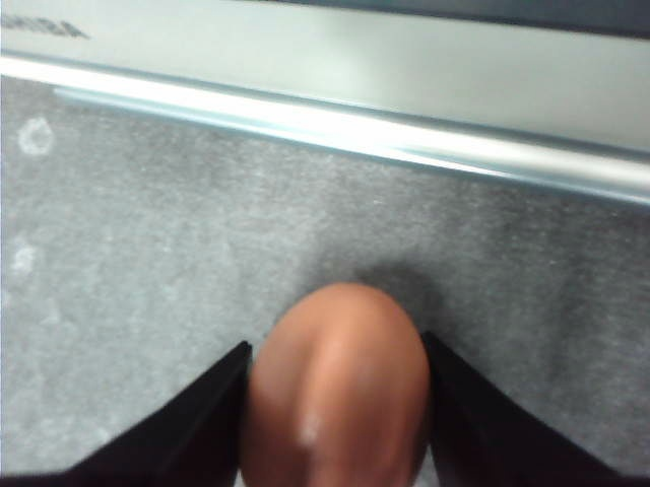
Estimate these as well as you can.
Check whether the distance from the camera to the point at <14, 147> is below 20 inches.
Answer:
Yes.
From the egg seen at <335, 390>, how far is the point at <79, 140> (inches)? Round it.
Answer:
~5 inches
What's the z-distance of the point at <515, 43> from the camera (inches)? Round it.
Answer:
Somewhere near 3 inches.
Straight-line distance, the point at <486, 249> to the point at <85, 285> (inches)? Round it.
Answer:
Roughly 5 inches in a straight line.
I'd like to know the distance between the point at <14, 147> and the point at <246, 259>. (in inches) Round it.
Answer:
approx 4 inches
What's the 3D distance the point at <515, 43> to the point at <233, 94> (inches)? Round it.
Answer:
~3 inches
I'm trying to figure out if the egg seen at <335, 390> or the point at <246, 259> is closer to the camera. Which?
Answer:
The egg seen at <335, 390> is closer.
camera-to-point at <85, 285> minus camera-to-point at <486, 249> (inches)? Round it.
Answer:
1 inch farther.
